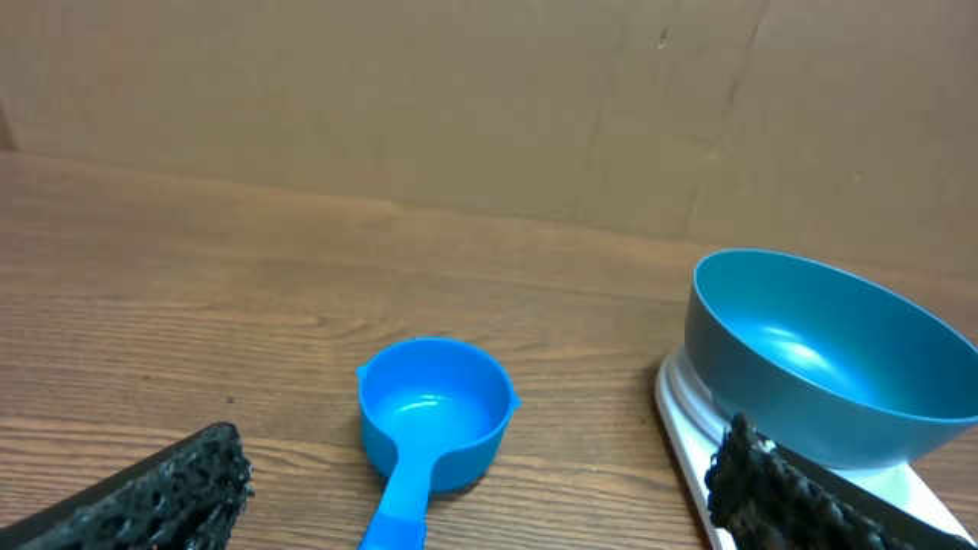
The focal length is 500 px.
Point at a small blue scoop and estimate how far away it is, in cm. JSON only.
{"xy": [439, 402], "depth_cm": 31.8}
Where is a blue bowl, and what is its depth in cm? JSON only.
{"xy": [844, 368], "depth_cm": 35.5}
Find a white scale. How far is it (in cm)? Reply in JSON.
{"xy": [694, 419], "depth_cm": 31.6}
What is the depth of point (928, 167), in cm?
61.3
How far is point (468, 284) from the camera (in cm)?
47.1
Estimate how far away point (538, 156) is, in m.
0.596
